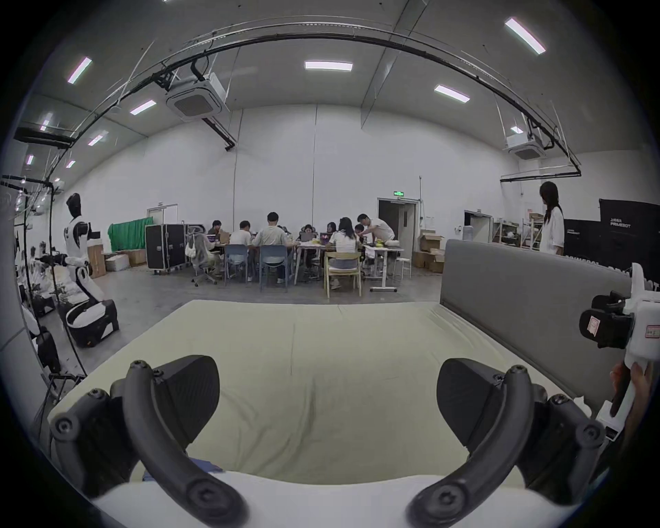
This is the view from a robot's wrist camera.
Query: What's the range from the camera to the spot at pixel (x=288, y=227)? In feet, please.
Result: 19.0 ft
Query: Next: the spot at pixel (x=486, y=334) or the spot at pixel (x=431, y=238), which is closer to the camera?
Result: the spot at pixel (x=486, y=334)
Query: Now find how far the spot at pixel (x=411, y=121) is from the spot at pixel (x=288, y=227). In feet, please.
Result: 19.2 ft
